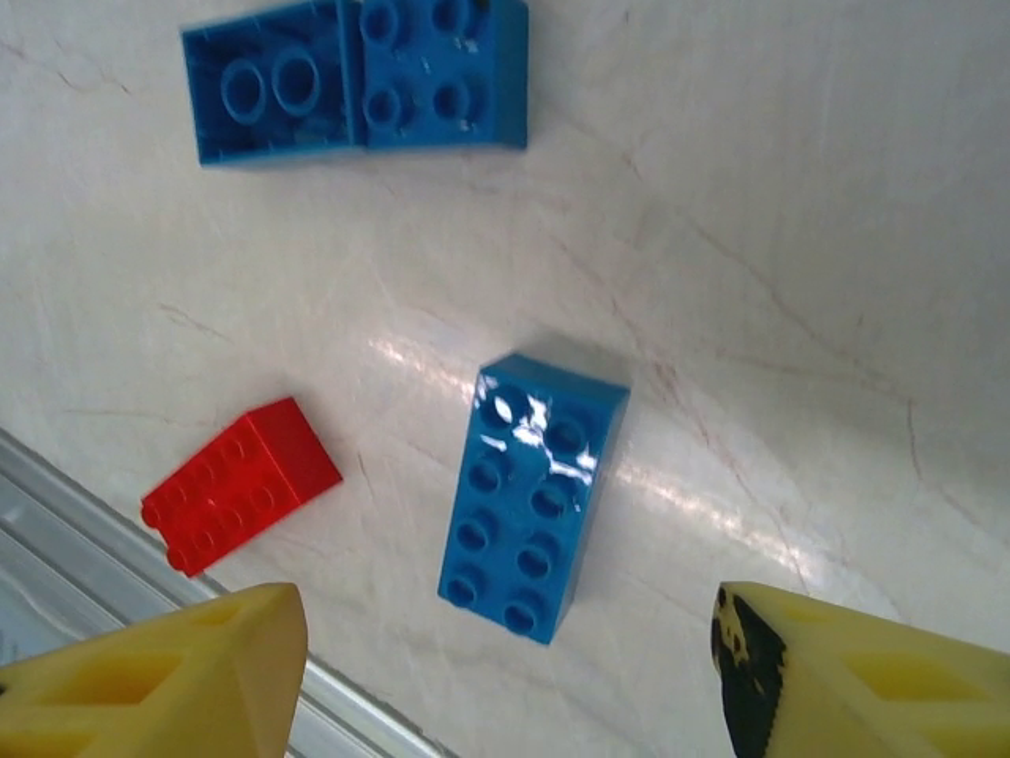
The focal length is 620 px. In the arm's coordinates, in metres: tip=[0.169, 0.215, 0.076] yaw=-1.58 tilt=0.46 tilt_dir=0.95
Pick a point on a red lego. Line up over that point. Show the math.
Red lego: pixel (264, 466)
Going straight down, the gripper lands at: (592, 495)
Offset right in the picture ≈ -0.096 m
Offset up in the picture ≈ -0.005 m, ignoring height (the point only appears above the landing spot because of the viewpoint)
Picture right, in the arm's axes = (cos(yaw), sin(yaw)) = (cos(-1.58), sin(-1.58)) = (-0.009, -1.000)
Picture up, in the arm's axes = (-sin(yaw), cos(yaw)) = (1.000, -0.009)
Move = offset right * picture right + offset up * picture up = -0.096 * (-0.009, -1.000) + (-0.005) * (1.000, -0.009) = (-0.004, 0.096) m
Target = tip + move = (0.169, 0.215) + (-0.004, 0.096) = (0.165, 0.311) m
Length of the move = sqrt((-0.004)^2 + 0.096^2) = 0.096 m
Already lined up (within 0.02 m)? 0.096 >= 0.02, so no
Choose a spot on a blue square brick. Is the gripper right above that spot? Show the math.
Blue square brick: pixel (275, 75)
Going straight down, the gripper lands at: (592, 495)
Offset right in the picture ≈ -0.074 m
Offset up in the picture ≈ 0.094 m
Picture right, in the arm's axes = (cos(yaw), sin(yaw)) = (cos(-1.58), sin(-1.58)) = (-0.009, -1.000)
Picture up, in the arm's axes = (-sin(yaw), cos(yaw)) = (1.000, -0.009)
Move = offset right * picture right + offset up * picture up = -0.074 * (-0.009, -1.000) + 0.094 * (1.000, -0.009) = (0.095, 0.073) m
Target = tip + move = (0.169, 0.215) + (0.095, 0.073) = (0.264, 0.288) m
Length of the move = sqrt(0.095^2 + 0.073^2) = 0.120 m
Lined up (within 0.02 m)? 0.120 >= 0.02, so no
